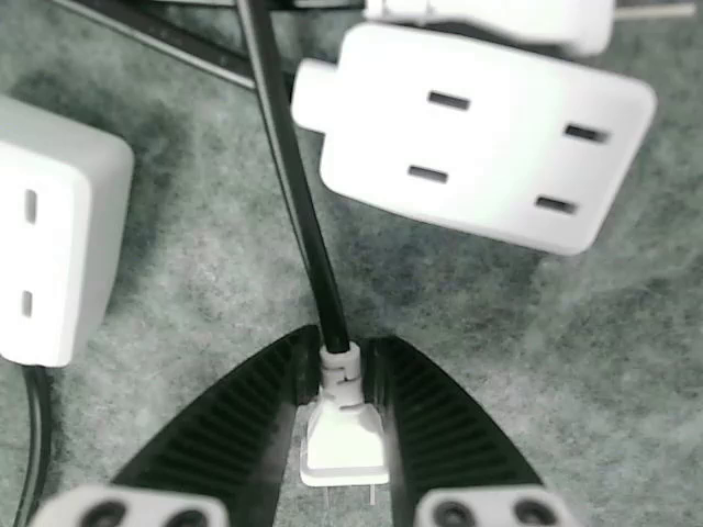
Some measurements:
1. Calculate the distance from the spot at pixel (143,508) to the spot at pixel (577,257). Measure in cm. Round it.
Looks like 10 cm.
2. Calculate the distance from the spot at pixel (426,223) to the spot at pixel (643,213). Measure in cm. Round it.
Looks like 5 cm.
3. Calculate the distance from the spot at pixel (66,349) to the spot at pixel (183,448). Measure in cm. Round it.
Looks like 5 cm.
